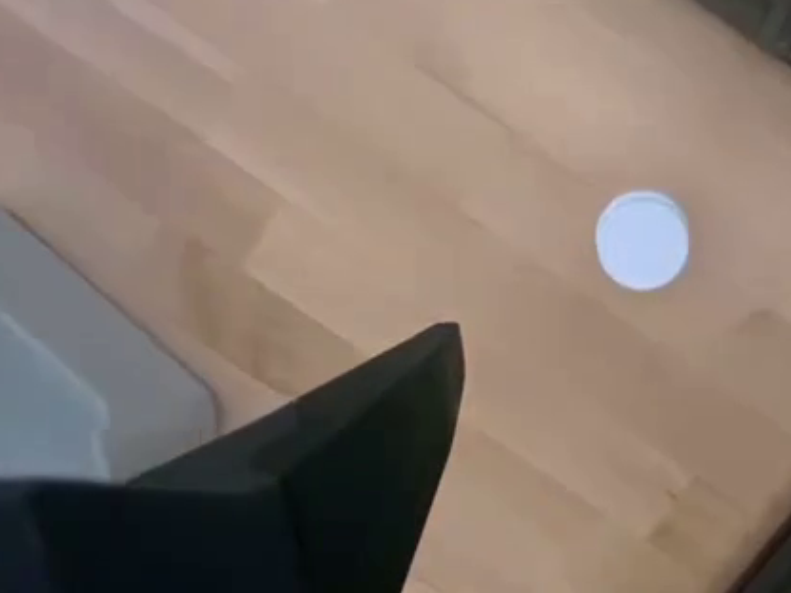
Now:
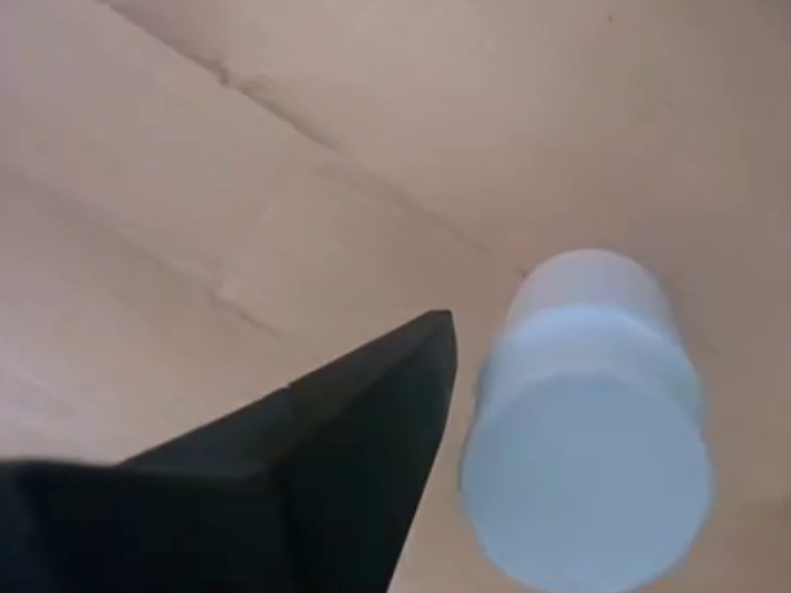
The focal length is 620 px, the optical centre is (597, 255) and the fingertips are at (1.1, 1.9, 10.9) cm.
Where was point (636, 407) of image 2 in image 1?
[663, 226]
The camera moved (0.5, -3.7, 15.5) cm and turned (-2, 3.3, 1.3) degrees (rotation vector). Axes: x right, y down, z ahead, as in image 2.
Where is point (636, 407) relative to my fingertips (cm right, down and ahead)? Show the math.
Match in image 1: (663, 226)
Lens distortion: small
Corrected for the turn = (663, 226) rotated by (2, -3.3, -1.3) degrees = (626, 203)
Disparity in y = 203 - 407 = -204 px
Pixels from centre = 203 - 255 = -52 px
Depth = (focal length * move down - pixels from centre * move ahead) / disparity = (620 * (-3.7) - (-52) * 15.5) / (-204) = (-2294 - (-806)) / (-204) = -1488 / (-204) = 7.3 cm
Right of the camera = (x - centre x) * depth / focal length = (636 - 597) * 7.3 / 620 = 0.5 cm
Down from the camera = (y - centre y) * depth / focal length = (407 - 255) * 7.3 / 620 = 1.8 cm
Offset = (right, down, depth) - fingertips = (0.5, 1.8, 7.3) - (1.1, 1.9, 10.9) = (-0.6, -0.1, -3.6) cm
Between the fingers? maybe
